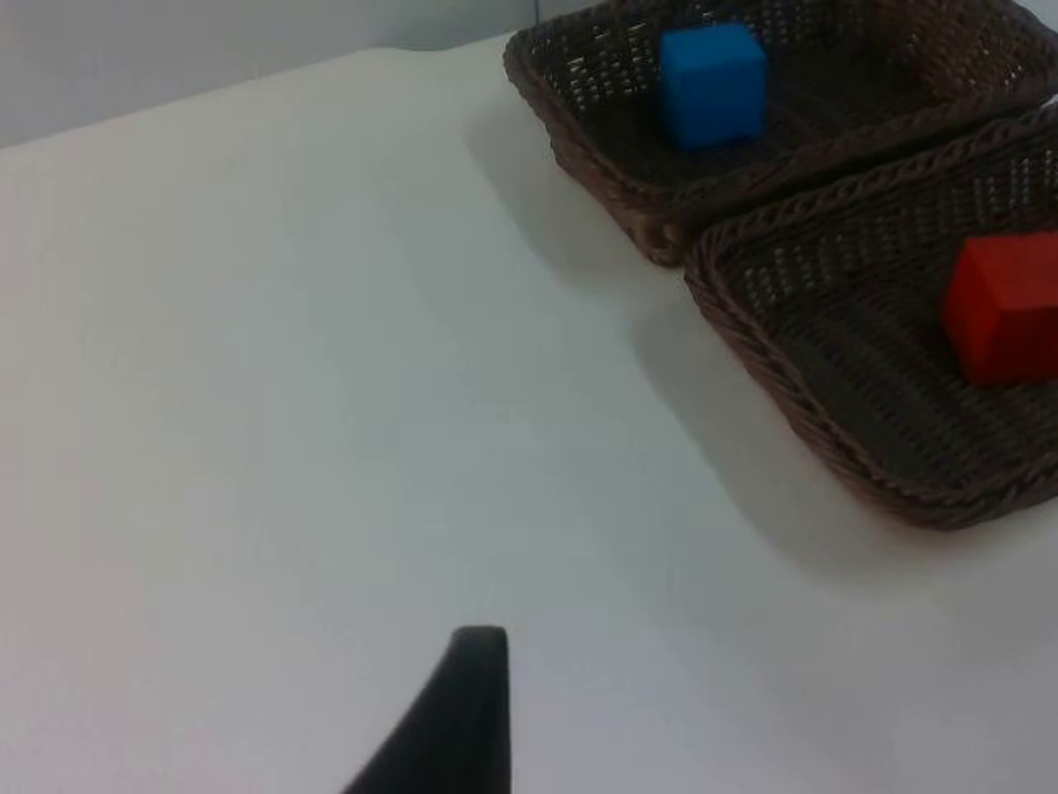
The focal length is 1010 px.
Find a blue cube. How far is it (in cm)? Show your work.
Position in the image: (714, 66)
Opposite edges: (662, 92), (765, 78)
Size in pixels = sqrt((765 - 662)^2 + (92 - 78)^2) = 104 px
Actual size ≈ 5.9 cm
Distance from the camera = focal length * actual size / size in pixels = 1010 * 5.9 / 104 = 57.3 cm
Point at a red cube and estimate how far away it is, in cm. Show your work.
Position in the image: (1000, 306)
Opposite edges: (1000, 237), (1000, 382)
Size in pixels = 382 - 237 = 145 px
Actual size ≈ 6.8 cm
Distance from the camera = focal length * actual size / size in pixels = 1010 * 6.8 / 145 = 47.4 cm
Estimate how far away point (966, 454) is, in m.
0.462
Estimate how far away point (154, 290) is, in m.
0.584
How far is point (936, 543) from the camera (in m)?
0.448
